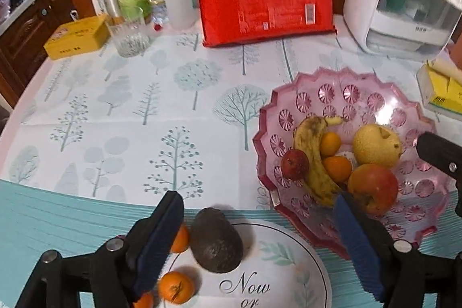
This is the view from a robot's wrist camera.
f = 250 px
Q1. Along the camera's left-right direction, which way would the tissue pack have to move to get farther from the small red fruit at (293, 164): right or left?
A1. right

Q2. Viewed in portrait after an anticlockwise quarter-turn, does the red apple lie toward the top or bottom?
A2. top

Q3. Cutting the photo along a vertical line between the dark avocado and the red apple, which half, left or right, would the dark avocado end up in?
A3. left

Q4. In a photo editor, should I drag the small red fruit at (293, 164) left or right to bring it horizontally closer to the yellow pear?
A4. right

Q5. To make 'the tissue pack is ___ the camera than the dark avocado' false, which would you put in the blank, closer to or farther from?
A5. closer to

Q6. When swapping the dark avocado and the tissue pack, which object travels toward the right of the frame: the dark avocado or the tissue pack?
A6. the dark avocado

